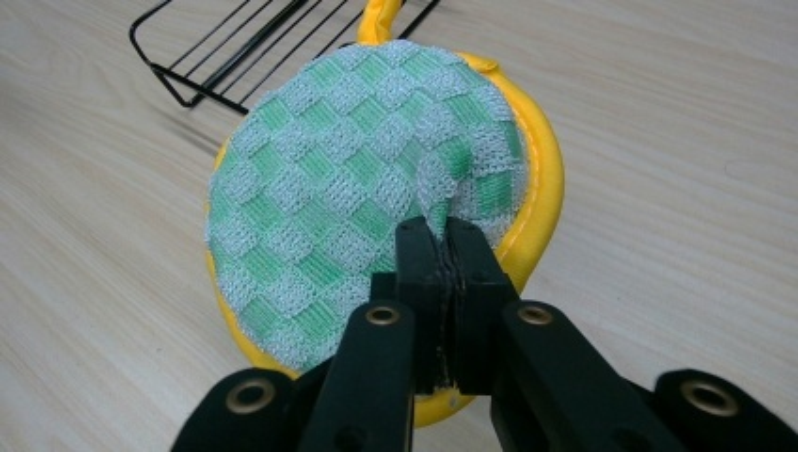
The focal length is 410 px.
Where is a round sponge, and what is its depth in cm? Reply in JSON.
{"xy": [358, 177], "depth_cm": 11.6}
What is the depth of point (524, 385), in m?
0.062
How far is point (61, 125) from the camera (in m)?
0.321
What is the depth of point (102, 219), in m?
0.273
